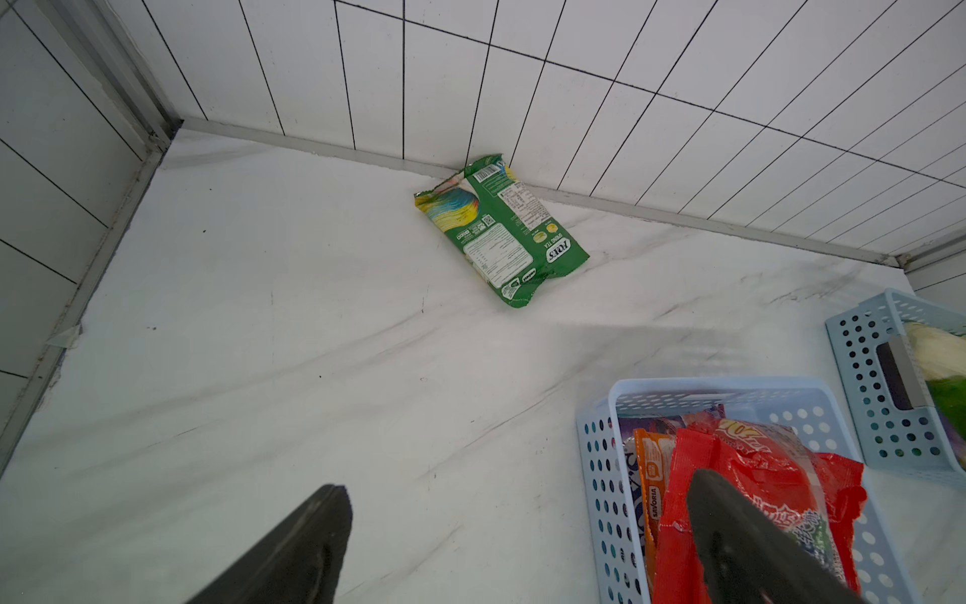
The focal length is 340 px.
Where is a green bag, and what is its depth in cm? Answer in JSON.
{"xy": [488, 212], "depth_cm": 38.9}
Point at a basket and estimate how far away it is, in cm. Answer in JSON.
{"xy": [790, 401], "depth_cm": 36.4}
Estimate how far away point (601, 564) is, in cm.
28.5
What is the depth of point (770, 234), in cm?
56.8
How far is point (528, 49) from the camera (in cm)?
31.9
